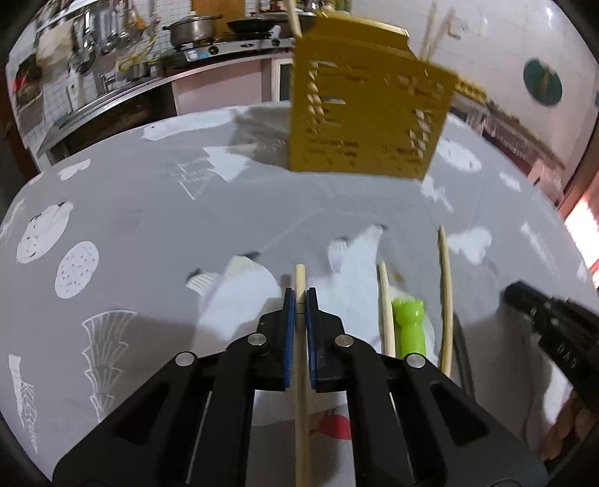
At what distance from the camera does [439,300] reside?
0.139 m

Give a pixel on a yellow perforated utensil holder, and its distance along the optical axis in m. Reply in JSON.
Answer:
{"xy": [369, 109], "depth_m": 0.172}

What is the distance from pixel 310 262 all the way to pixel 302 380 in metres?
0.078

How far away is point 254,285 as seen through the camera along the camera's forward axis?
0.467 ft

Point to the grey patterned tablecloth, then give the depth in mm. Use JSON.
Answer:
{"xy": [149, 209], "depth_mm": 177}

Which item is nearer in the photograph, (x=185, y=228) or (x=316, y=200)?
(x=185, y=228)

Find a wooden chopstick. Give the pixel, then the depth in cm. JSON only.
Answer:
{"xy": [300, 355], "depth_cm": 10.8}

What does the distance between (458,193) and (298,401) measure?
267mm

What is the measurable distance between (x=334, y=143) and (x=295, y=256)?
0.370 ft

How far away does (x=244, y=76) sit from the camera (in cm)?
97.9

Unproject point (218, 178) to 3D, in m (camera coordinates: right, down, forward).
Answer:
(-0.076, -0.058, 0.206)

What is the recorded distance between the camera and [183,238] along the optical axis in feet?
0.527

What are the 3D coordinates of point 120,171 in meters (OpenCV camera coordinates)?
(-0.219, -0.082, 0.211)

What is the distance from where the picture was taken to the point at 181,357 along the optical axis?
63 mm

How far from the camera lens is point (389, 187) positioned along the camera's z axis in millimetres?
214

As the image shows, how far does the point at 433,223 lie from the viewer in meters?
0.188

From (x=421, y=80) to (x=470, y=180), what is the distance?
0.172 m

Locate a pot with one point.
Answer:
(192,27)

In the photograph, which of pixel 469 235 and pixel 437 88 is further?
pixel 469 235

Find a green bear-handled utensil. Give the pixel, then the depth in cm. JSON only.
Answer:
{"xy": [410, 324], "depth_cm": 12.0}

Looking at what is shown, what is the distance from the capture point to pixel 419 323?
0.121 meters

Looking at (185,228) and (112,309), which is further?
(185,228)
